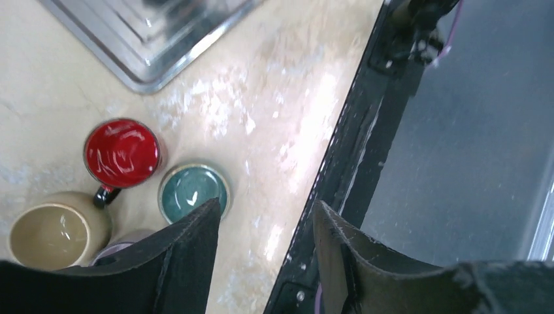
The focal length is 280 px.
Sliding the cream mug at column 49, row 231 over to the red mug at column 122, row 152 would move it in the image in this vertical direction: up.
As the camera sees it, getting the red mug at column 122, row 152 to the teal mug at column 194, row 190 takes a move of 98 mm to the right, 58 mm down and 29 mm forward.
In this picture, the cream mug at column 49, row 231 is positioned, with respect to the teal mug at column 194, row 190, to the left.
